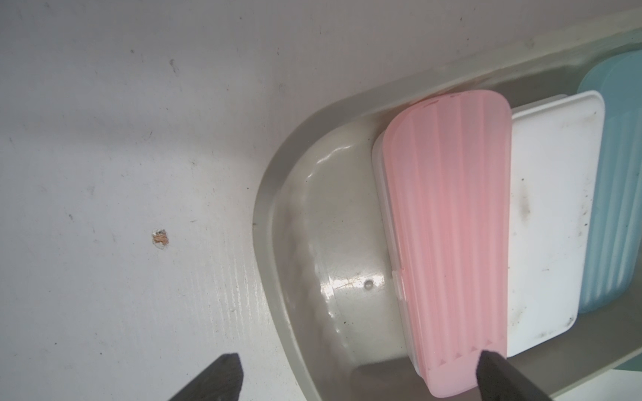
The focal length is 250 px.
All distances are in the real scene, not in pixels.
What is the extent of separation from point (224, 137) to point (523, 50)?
0.543 feet

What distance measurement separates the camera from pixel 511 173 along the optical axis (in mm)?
173

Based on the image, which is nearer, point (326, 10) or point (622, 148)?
point (326, 10)

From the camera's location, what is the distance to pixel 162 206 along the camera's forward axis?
164mm

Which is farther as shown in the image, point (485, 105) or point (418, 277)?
point (418, 277)

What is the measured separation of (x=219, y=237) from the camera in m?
0.176

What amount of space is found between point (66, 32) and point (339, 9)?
0.146m

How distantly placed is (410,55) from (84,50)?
18.8 cm

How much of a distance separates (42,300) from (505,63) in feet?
0.986

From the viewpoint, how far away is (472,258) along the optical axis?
0.173m

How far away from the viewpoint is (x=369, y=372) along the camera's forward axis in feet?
0.772

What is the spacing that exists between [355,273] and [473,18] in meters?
0.194

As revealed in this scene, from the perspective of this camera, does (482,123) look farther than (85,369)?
No

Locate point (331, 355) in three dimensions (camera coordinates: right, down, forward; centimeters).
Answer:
(1.0, 12.4, 21.0)

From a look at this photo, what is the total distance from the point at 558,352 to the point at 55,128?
42.5cm

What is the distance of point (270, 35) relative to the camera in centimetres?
15.2

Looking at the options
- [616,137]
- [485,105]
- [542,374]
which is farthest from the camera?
[542,374]

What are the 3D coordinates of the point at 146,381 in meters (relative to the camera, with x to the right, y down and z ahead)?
(-0.134, 0.130, 0.195)

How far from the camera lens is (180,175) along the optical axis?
161 mm

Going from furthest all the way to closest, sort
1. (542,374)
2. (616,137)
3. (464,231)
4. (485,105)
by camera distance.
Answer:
(542,374) > (616,137) > (464,231) > (485,105)

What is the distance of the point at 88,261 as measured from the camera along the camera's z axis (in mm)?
166

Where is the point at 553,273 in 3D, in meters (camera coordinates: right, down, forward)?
(0.203, 0.060, 0.207)

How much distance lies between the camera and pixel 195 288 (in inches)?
7.20
